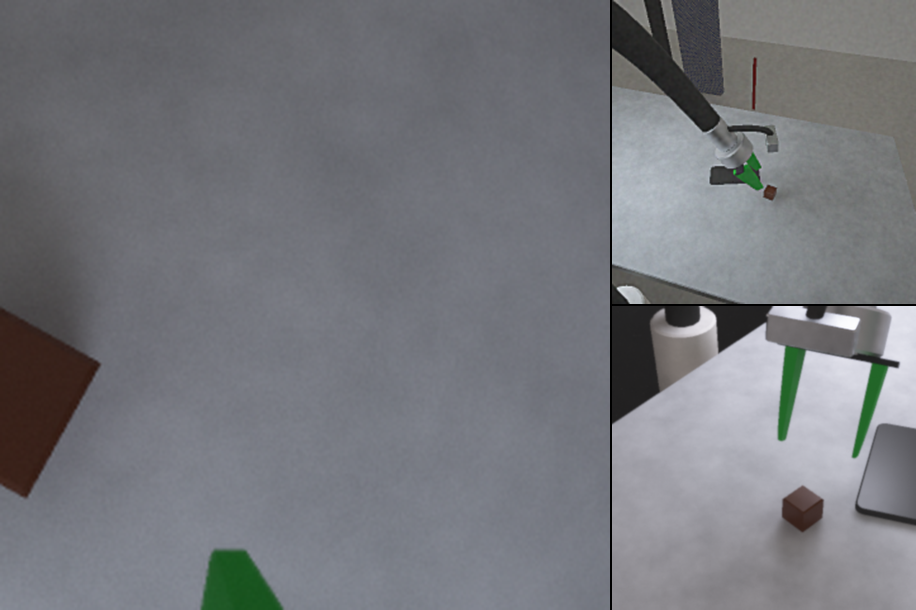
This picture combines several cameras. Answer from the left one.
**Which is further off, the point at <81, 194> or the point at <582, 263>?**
The point at <582, 263> is more distant.

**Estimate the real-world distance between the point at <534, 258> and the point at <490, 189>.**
My estimate is 20 mm.

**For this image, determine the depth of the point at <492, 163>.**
I'd estimate 220 mm.

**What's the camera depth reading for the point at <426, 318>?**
The point at <426, 318> sits about 207 mm away.

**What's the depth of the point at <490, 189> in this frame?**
Its depth is about 219 mm.

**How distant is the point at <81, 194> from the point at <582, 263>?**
roughly 127 mm

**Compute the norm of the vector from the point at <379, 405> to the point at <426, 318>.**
Looks like 23 mm.

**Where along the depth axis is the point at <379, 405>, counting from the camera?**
200 mm or so.

